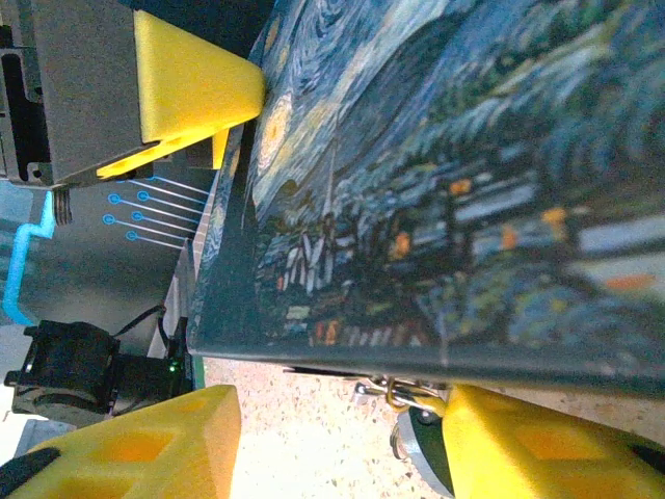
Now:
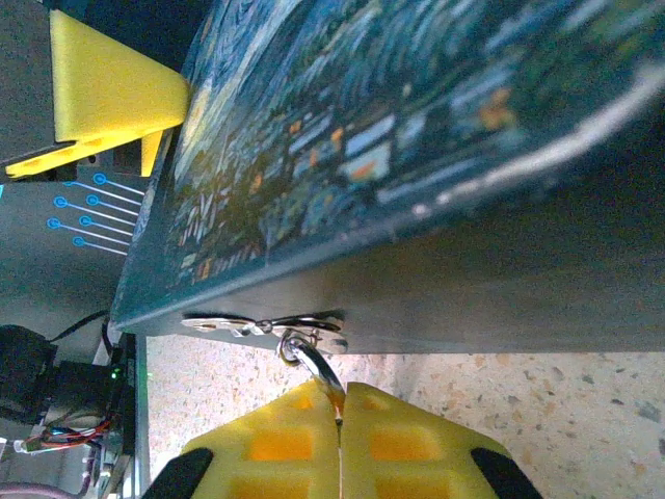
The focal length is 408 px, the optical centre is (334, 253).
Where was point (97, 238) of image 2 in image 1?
[148, 232]
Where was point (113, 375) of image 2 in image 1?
[172, 368]
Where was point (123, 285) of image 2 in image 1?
[198, 308]
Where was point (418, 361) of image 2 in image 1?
hidden
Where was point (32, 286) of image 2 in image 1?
[91, 279]
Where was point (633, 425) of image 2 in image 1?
out of view
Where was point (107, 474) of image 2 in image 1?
hidden
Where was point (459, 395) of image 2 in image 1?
hidden
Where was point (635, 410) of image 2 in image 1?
out of view
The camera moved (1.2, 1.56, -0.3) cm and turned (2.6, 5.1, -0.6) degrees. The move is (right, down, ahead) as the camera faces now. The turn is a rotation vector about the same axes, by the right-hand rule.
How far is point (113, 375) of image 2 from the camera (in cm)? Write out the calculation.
Match in image 1: (172, 368)
Lens distortion: small
Corrected for the turn = (172, 368) rotated by (-2.6, -5.1, 0.6) degrees = (124, 391)
Disparity in y = 391 - 375 = 16 px
Pixels from centre = 391 - 253 = 138 px
Depth = (focal length · move down - pixels from centre · move ahead) / disparity = (408 · 1.56 - 138 · (-0.3)) / 16 = (636.48 - (-41.4)) / 16 = 677.88 / 16 = 42.4 cm
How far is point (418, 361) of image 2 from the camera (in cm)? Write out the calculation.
Match in image 1: hidden, so can't triangulate
Depth by eye ≈ 12.1 cm
